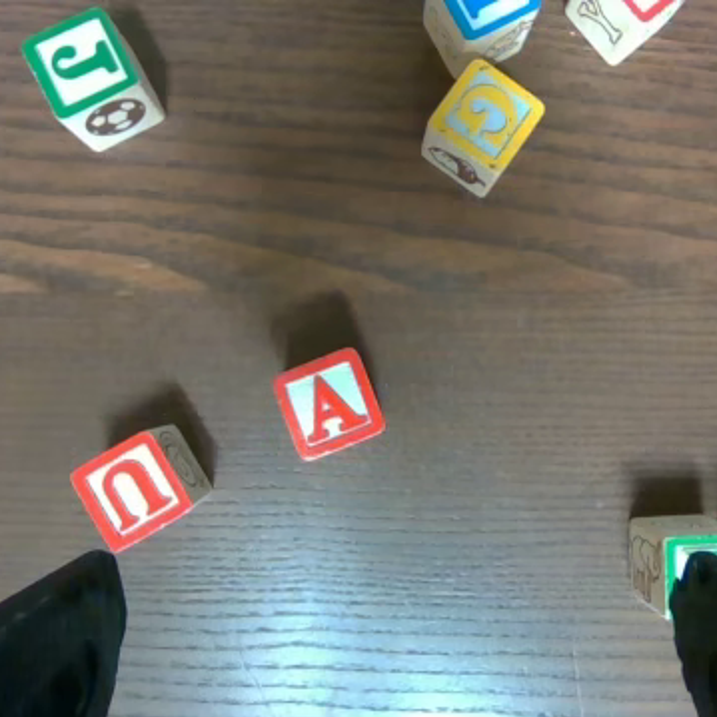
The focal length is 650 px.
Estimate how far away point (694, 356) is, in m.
0.25
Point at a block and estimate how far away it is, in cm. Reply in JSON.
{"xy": [80, 58], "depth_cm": 21.5}
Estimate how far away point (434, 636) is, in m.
0.24
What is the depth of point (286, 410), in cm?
21.4
